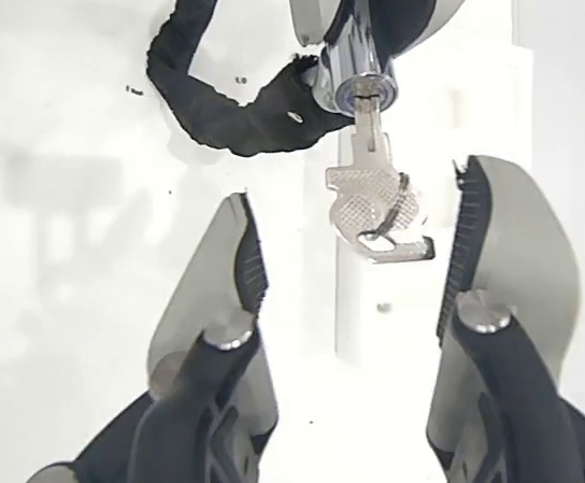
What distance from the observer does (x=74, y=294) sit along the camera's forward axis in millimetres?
401

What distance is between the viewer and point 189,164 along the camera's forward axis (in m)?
0.419

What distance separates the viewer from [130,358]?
1.379 ft

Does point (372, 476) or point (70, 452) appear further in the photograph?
point (372, 476)

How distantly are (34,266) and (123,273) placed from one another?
0.057m

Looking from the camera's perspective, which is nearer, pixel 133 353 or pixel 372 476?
pixel 133 353

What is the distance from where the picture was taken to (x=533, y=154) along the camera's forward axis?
1340 mm

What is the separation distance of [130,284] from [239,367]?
347 mm

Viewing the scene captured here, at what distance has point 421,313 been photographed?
0.486m

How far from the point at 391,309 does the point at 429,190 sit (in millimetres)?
116

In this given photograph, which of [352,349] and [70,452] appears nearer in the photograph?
[70,452]

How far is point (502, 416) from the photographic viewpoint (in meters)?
0.069

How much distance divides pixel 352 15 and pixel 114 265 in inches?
12.00

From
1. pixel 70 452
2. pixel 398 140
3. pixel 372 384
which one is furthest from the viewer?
pixel 372 384

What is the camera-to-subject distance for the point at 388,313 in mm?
471

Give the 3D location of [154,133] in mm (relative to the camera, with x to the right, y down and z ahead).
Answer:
(-106, -82, 407)

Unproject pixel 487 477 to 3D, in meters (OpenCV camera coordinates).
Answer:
(0.026, 0.032, 0.068)

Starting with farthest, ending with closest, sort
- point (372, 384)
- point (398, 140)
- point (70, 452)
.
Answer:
1. point (372, 384)
2. point (398, 140)
3. point (70, 452)

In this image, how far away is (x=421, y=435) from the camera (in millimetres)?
538

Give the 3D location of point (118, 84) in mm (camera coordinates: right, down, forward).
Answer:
(-128, -116, 393)

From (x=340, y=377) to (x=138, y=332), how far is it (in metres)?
0.185

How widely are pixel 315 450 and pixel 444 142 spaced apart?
0.311m

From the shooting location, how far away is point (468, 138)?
1.591ft
